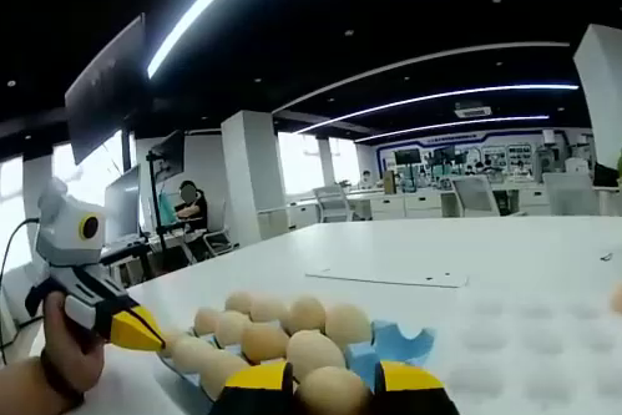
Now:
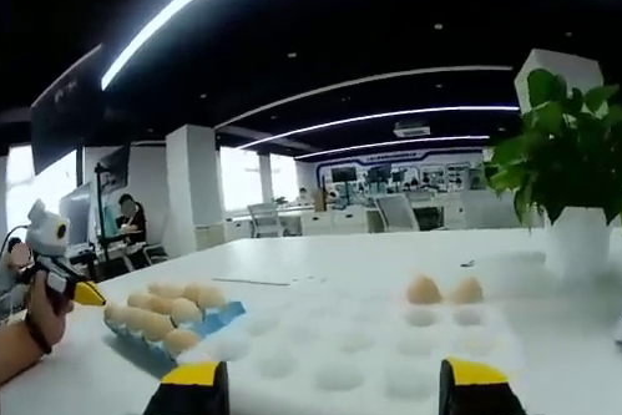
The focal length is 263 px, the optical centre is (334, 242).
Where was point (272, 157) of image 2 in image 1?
[331, 141]
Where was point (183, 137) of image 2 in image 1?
[240, 123]
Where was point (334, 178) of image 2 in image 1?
[398, 161]
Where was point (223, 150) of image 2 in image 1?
[281, 135]
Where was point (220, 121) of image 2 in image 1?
[276, 106]
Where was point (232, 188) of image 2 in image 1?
[292, 173]
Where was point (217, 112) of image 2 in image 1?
[273, 97]
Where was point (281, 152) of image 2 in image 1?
[340, 136]
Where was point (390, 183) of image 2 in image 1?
[454, 166]
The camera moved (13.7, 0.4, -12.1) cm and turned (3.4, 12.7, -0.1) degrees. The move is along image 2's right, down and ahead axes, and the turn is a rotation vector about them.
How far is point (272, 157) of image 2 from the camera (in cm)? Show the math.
In image 1: (331, 141)
Lens distortion: too large to triangulate
Estimated depth ≈ 560.2 cm
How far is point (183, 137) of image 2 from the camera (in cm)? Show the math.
In image 1: (240, 123)
Lens distortion: too large to triangulate
Estimated depth ≈ 380.6 cm
